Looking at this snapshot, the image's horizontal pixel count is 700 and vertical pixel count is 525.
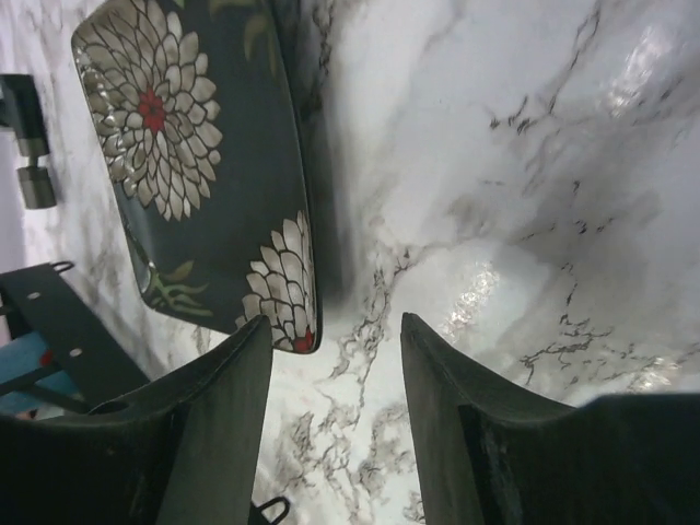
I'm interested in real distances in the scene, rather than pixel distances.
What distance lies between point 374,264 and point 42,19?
14.71 inches

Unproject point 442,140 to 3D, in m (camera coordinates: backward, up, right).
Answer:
(-0.166, 0.048, 0.035)

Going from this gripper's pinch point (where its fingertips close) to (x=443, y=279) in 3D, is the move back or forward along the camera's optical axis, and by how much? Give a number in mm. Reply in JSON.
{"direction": "forward", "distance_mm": 35}

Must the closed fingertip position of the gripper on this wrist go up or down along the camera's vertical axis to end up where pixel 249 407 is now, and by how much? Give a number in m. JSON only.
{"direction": "down", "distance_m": 0.018}

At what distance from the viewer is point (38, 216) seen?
525mm

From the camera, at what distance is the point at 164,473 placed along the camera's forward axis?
63mm

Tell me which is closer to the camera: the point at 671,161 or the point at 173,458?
the point at 173,458

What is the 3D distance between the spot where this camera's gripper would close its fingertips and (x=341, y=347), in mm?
92

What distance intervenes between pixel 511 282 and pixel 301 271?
10.0 cm

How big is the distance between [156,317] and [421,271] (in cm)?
28.6

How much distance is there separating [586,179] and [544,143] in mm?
18

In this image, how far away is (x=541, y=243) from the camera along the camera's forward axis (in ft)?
0.503

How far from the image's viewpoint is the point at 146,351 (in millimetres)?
424

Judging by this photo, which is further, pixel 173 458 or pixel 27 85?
pixel 27 85

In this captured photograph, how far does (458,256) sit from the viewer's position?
0.176m

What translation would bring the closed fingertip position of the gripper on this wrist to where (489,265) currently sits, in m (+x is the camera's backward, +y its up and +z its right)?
(-0.019, 0.019, 0.060)

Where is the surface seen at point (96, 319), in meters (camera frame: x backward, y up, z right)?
(-0.424, -0.055, -0.255)

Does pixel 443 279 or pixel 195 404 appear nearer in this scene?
pixel 195 404

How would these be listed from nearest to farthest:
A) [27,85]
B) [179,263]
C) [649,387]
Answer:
[649,387] < [179,263] < [27,85]

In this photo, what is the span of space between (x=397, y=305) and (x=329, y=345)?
0.058 m

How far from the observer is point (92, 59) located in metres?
0.267

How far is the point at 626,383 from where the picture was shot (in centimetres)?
14.8

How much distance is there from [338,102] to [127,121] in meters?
0.168

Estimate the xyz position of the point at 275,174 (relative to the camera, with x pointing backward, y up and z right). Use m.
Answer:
(-0.207, 0.044, -0.038)

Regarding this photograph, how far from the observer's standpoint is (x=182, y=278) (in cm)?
29.9

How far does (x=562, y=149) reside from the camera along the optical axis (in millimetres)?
140

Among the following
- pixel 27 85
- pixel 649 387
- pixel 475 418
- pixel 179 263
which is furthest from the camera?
pixel 27 85
